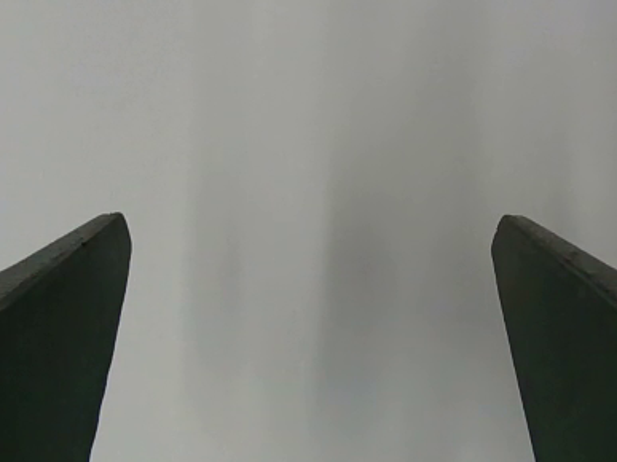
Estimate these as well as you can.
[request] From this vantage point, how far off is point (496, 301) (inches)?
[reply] 9.9in
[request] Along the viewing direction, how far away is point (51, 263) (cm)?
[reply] 10.9cm
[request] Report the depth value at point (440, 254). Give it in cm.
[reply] 26.5cm
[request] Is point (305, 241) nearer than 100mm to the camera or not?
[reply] No
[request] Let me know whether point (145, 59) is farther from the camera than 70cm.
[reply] No
